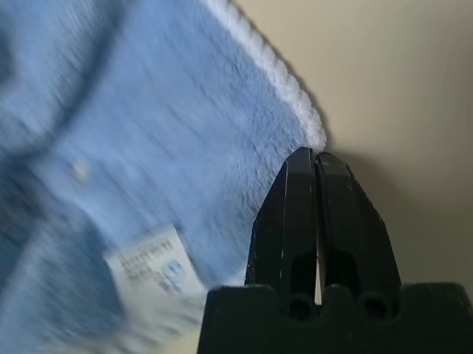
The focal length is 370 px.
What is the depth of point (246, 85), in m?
0.129
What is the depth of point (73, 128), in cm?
13.5
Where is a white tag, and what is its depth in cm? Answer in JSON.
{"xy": [153, 271], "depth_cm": 13.8}
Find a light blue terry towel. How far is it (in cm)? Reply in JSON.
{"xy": [143, 110], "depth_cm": 13.3}
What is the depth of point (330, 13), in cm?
12.6
